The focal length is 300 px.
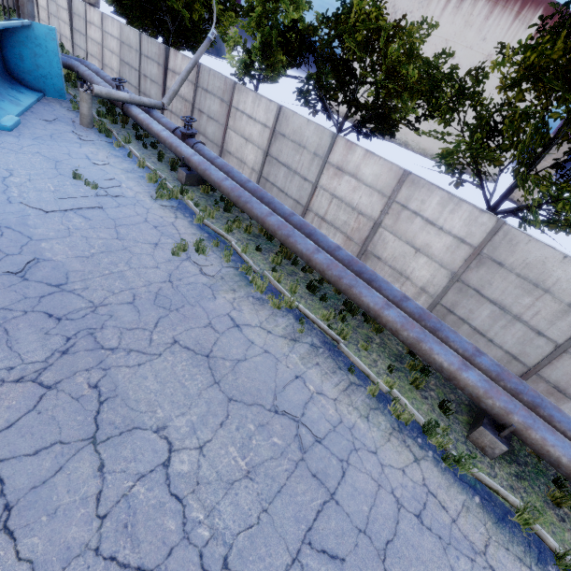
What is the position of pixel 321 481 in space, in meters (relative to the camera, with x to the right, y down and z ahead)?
(0.58, 3.10, 4.79)

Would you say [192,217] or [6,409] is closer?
[6,409]

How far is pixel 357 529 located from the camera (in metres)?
4.43

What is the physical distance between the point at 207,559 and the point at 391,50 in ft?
51.2

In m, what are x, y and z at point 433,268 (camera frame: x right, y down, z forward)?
(4.49, -0.52, 9.01)

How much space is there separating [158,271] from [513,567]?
340 inches

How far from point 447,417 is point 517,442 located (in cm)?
184

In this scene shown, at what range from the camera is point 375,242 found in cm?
1008

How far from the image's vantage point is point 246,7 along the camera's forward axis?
1706cm

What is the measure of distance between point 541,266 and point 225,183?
923 cm

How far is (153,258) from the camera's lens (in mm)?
7658

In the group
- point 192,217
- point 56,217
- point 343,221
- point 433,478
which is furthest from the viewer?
point 343,221

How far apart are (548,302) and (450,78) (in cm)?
715

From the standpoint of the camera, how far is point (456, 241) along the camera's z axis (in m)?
8.42

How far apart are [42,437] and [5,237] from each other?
191 inches

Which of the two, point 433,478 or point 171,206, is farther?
point 171,206

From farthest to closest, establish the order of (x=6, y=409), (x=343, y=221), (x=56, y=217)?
(x=343, y=221) → (x=56, y=217) → (x=6, y=409)

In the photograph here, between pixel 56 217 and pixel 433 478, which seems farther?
pixel 56 217

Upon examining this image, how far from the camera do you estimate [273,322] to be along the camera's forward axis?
728cm

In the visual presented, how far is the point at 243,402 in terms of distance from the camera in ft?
17.7

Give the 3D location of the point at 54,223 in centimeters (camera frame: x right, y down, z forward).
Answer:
(-568, -153, 742)

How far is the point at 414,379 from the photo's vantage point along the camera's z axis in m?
7.05

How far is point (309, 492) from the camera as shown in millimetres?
4602
